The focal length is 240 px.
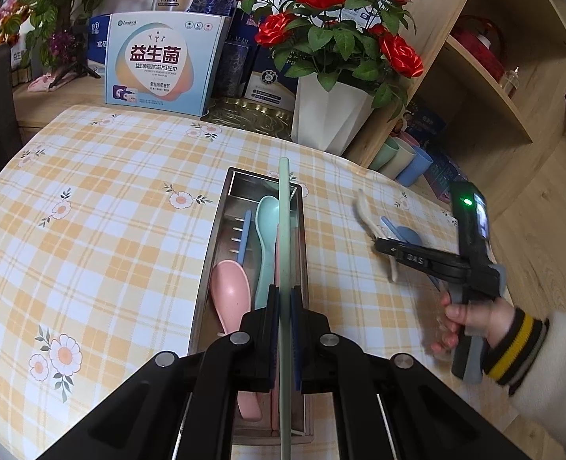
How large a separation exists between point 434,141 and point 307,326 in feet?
2.864

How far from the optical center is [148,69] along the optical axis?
378mm

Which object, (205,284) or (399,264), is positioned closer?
(205,284)

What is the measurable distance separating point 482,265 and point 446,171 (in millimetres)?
605

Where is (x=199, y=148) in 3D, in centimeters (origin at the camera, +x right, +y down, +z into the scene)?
(-13.6, -13.2, 36.4)

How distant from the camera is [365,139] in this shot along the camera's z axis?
464 mm

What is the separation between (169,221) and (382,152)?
0.435 metres

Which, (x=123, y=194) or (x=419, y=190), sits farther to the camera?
(x=419, y=190)

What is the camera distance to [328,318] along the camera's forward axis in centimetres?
25.1

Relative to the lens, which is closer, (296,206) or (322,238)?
(296,206)

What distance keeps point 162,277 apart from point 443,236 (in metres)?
0.547

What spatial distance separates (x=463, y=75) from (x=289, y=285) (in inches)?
28.15

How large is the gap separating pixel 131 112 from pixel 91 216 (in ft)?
0.925

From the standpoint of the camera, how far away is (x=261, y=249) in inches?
10.96

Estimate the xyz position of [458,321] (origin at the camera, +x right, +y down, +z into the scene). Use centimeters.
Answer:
(17.9, 9.4, 18.7)

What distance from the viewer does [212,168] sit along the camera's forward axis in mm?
343

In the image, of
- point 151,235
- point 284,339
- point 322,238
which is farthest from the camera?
point 322,238

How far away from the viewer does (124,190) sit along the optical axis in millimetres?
262

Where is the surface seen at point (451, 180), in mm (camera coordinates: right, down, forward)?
(512, -152, 601)

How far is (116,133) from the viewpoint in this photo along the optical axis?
0.323 meters

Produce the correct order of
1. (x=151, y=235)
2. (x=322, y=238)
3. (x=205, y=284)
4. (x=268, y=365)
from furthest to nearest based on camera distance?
(x=322, y=238)
(x=151, y=235)
(x=205, y=284)
(x=268, y=365)

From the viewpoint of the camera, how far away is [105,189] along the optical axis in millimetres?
251

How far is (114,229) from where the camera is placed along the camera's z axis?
0.226 m
